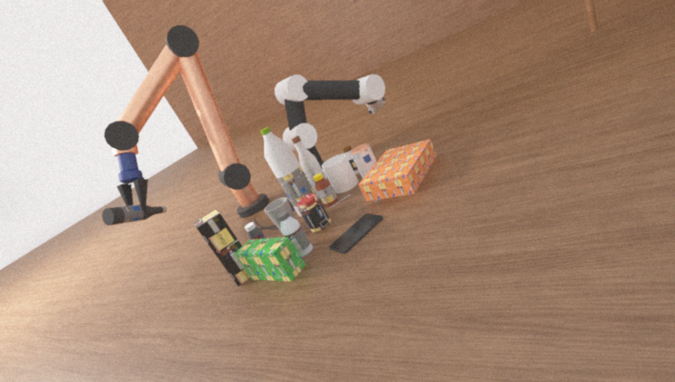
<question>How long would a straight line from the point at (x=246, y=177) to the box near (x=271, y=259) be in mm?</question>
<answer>659 mm.</answer>
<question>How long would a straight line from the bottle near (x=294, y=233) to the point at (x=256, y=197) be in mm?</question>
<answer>616 mm.</answer>
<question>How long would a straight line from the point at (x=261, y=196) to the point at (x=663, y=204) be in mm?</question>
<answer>1284 mm.</answer>
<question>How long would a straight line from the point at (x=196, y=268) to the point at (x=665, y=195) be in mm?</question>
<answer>1245 mm.</answer>
